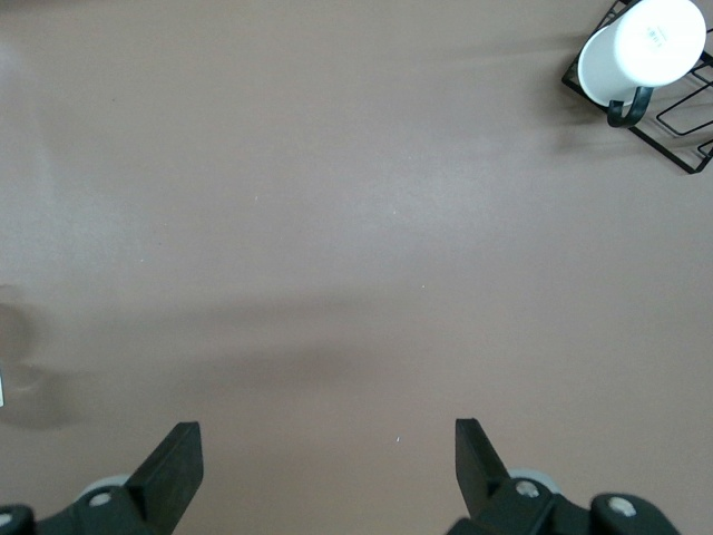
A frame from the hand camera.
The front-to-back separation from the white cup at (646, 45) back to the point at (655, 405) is 6.8 inches.
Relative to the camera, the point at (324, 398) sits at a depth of 24.4 inches.
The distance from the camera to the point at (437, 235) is 23.6 inches.
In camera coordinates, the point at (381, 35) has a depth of 22.8 inches.
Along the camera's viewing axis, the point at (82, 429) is 24.9 inches out.
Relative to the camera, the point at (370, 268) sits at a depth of 23.8 inches.
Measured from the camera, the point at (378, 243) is 23.7 inches away.
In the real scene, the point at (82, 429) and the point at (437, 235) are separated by 23.3 inches, point to point.
